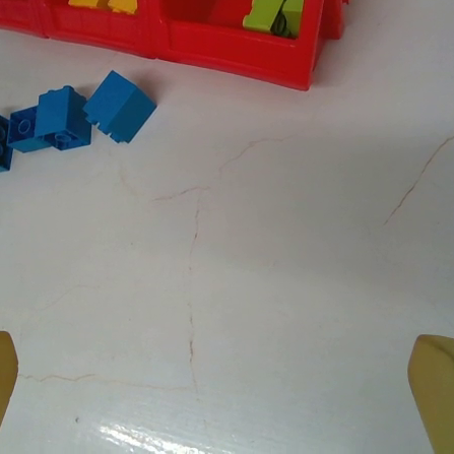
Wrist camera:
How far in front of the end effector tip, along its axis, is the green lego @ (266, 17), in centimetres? 22.4 centimetres.
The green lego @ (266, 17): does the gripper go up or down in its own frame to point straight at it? Up.
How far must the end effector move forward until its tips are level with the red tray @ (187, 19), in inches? 10.1 inches.
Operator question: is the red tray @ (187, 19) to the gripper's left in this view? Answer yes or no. Yes.
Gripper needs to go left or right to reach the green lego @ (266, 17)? Right.
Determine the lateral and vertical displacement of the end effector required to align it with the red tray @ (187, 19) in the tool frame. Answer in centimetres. Left: 1.9 centimetres, up: 6.6 centimetres.
